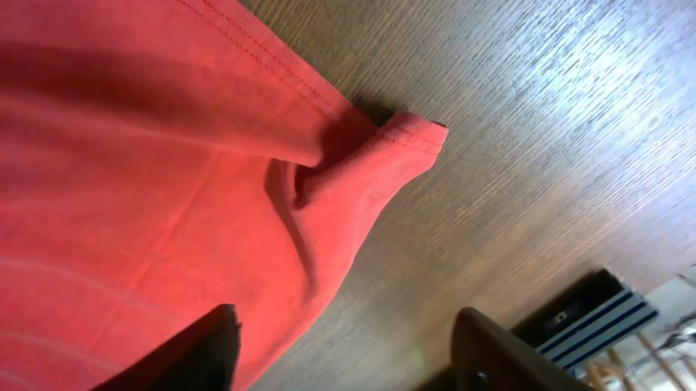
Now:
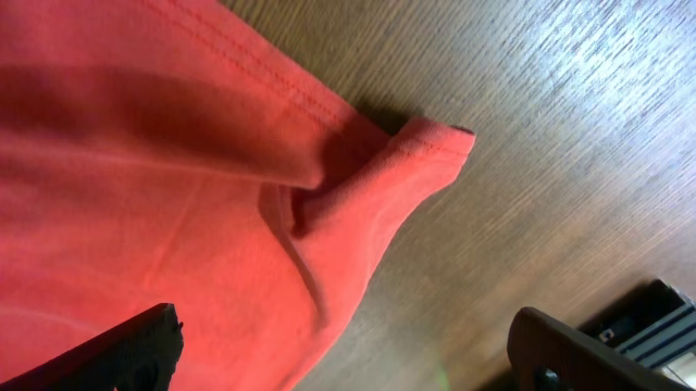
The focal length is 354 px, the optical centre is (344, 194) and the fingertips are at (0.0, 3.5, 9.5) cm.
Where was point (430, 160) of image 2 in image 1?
[410, 147]
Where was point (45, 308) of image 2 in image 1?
[65, 266]
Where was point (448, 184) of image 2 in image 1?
[426, 170]
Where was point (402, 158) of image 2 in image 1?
[388, 143]
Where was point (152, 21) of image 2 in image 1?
[191, 20]
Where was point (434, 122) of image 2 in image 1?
[415, 115]
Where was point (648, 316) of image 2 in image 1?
[595, 300]
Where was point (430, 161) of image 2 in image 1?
[410, 148]
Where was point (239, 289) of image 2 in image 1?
[241, 257]
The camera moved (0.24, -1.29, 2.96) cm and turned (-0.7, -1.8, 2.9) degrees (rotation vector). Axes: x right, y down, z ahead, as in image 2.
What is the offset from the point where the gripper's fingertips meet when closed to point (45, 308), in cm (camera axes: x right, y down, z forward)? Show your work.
Match in image 1: (65, 266)
Lens distortion: small
With the camera's turn undone = (65, 266) rotated by (0.7, 1.8, -2.9) degrees = (87, 273)
Shift in x = 87 − 45 = 42 px
Pixels from centre = 87 − 344 = -257 px
Depth = (focal length × move right − pixels from centre × move ahead) / shift = (354 × 0.24 − (-257) × 2.96) / 42 = (84.96 − (-760.72)) / 42 = 845.68 / 42 = 20.1 cm
Right of the camera ≈ -17.2 cm
Down from the camera ≈ 6.6 cm
From the fingertips = (right, down, depth) − fingertips = (-17.2, 6.6, 20.1) − (0.0, 3.5, 9.5) = (-17.2, 3.1, 10.6) cm
Between the fingers? no
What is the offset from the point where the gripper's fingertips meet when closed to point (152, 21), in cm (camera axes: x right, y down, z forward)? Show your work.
Match in image 1: (191, 20)
Lens distortion: small
With the camera's turn undone = (191, 20) rotated by (0.7, 1.8, -2.9) degrees = (195, 25)
Shift in x = 195 − 152 = 43 px
Pixels from centre = 195 − 344 = -149 px
Depth = (focal length × move right − pixels from centre × move ahead) / shift = (354 × 0.24 − (-149) × 2.96) / 43 = (84.96 − (-441.04)) / 43 = 526 / 43 = 12.2 cm
Right of the camera = (x − centre x) × depth / focal length = (152 − 344) × 12.2 / 354 = -6.6 cm
Down from the camera = (y − centre y) × depth / focal length = (21 − 194) × 12.2 / 354 = -6.0 cm
From the fingertips = (right, down, depth) − fingertips = (-6.6, -6.0, 12.2) − (0.0, 3.5, 9.5) = (-6.6, -9.5, 2.7) cm
Between the fingers? no
